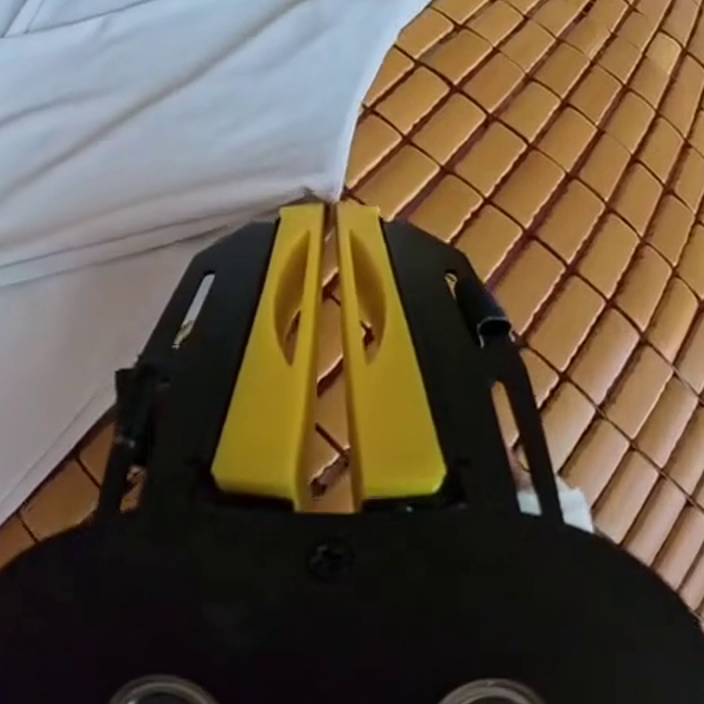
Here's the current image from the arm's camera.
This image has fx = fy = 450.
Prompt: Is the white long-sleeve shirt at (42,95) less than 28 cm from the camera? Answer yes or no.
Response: Yes

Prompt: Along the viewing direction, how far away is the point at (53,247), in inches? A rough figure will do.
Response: About 6 in

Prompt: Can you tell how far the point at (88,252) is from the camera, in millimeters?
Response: About 157 mm

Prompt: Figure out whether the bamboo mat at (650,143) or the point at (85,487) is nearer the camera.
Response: The point at (85,487)

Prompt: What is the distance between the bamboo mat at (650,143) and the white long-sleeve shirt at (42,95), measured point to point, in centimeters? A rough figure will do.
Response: About 31 cm

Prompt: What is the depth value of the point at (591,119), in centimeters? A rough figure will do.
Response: About 18 cm

